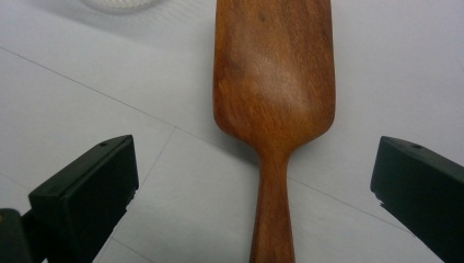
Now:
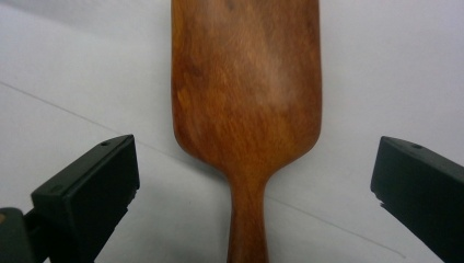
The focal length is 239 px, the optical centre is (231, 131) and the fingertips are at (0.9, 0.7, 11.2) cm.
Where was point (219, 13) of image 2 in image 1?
[253, 24]
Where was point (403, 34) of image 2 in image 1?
[404, 48]
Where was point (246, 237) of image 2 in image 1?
[272, 202]
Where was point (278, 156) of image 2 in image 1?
[299, 133]
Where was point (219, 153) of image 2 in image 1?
[251, 130]
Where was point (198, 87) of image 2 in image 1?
[236, 78]
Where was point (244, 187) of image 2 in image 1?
[271, 158]
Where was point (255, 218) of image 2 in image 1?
[280, 186]
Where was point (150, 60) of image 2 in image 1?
[191, 65]
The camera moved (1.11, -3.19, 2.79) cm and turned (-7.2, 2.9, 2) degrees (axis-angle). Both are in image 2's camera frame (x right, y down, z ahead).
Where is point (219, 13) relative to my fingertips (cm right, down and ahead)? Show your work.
In image 1: (253, 24)
Lens distortion: small
Without the rotation = (253, 24) rotated by (7.2, -2.9, -2) degrees = (237, -15)
Parallax in y = -15 - 13 = -28 px
Pixels from centre = -15 - 131 = -146 px
Depth = (focal length × move down - pixels from centre × move ahead) / parallax = (239 × (-3.19) - (-146) × 2.79) / (-28) = (-762.41 - (-407.34)) / (-28) = -355.07 / (-28) = 12.7 cm
Right of the camera = (x - centre x) × depth / focal length = (219 - 231) × 12.7 / 239 = -0.6 cm
Down from the camera = (y - centre y) × depth / focal length = (13 - 131) × 12.7 / 239 = -6.3 cm
Offset = (right, down, depth) - fingertips = (-0.6, -6.3, 12.7) - (0.9, 0.7, 11.2) = (-1.5, -7.0, 1.5) cm
Is that point where the fingertips would close? no
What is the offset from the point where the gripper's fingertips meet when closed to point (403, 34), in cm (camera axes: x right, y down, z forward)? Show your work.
In image 1: (404, 48)
Lens distortion: small
Without the rotation = (404, 48) rotated by (7.2, -2.9, -2) degrees = (391, 10)
Parallax in y = 10 - 34 = -24 px
Pixels from centre = 10 - 131 = -121 px
Depth = (focal length × move down - pixels from centre × move ahead) / parallax = (239 × (-3.19) - (-121) × 2.79) / (-24) = (-762.41 - (-337.59)) / (-24) = -424.82 / (-24) = 17.7 cm
Right of the camera ≈ 12.9 cm
Down from the camera ≈ -7.2 cm
Offset = (right, down, depth) - fingertips = (12.9, -7.2, 17.7) - (0.9, 0.7, 11.2) = (12.0, -7.9, 6.5) cm
Is that point where the fingertips would close? no
